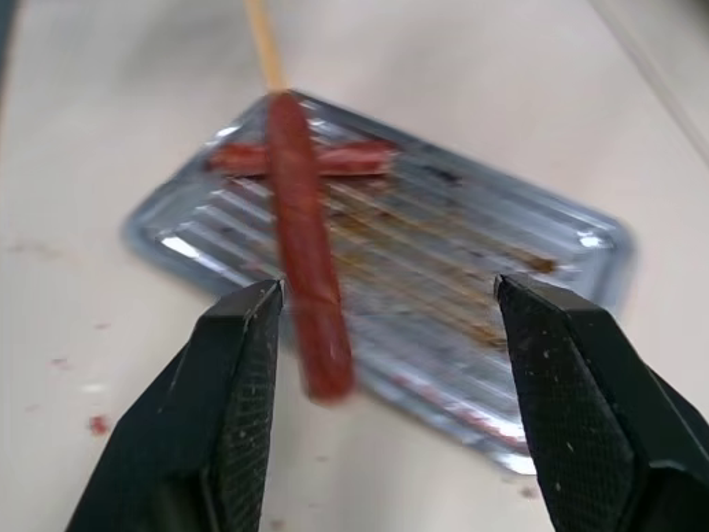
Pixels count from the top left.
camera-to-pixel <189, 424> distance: 6.3 cm
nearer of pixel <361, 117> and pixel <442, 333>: pixel <442, 333>
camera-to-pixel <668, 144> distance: 31.1 cm
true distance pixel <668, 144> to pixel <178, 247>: 28.3 cm
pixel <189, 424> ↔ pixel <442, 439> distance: 19.5 cm
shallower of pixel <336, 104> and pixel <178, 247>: pixel <178, 247>
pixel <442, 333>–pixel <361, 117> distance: 13.8 cm
